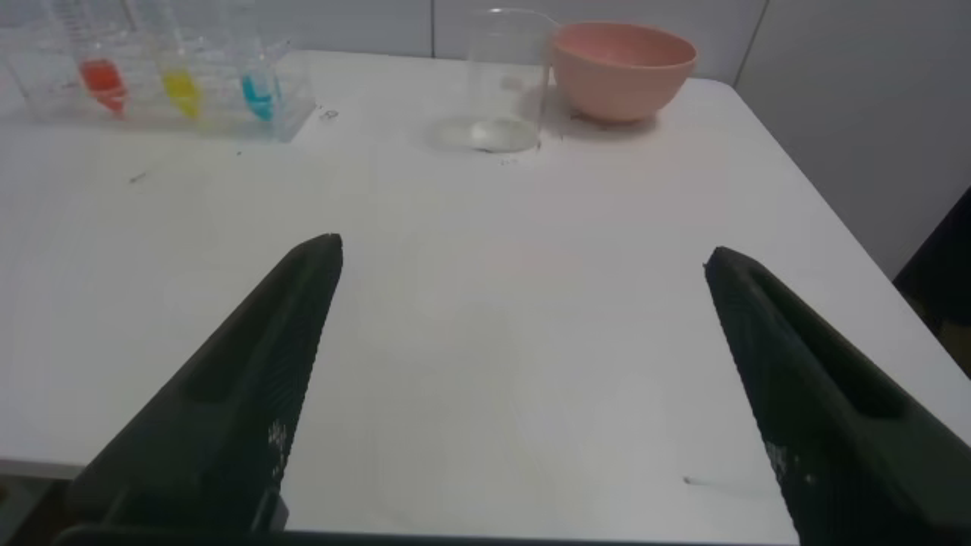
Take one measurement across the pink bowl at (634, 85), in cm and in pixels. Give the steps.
Actual size ≈ 12.5 cm
Edges: (556, 72), (689, 72)
Size in pixels = 689 − 556 = 133 px
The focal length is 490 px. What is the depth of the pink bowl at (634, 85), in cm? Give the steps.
Depth = focal length × actual size / size in pixels = 490 × 12.5 / 133 = 46.1 cm
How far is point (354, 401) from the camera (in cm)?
25.6
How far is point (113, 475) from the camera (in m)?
0.062
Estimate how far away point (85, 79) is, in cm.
43.3
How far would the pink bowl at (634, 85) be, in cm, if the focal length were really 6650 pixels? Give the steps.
Depth = focal length × actual size / size in pixels = 6650 × 12.5 / 133 = 625.0 cm
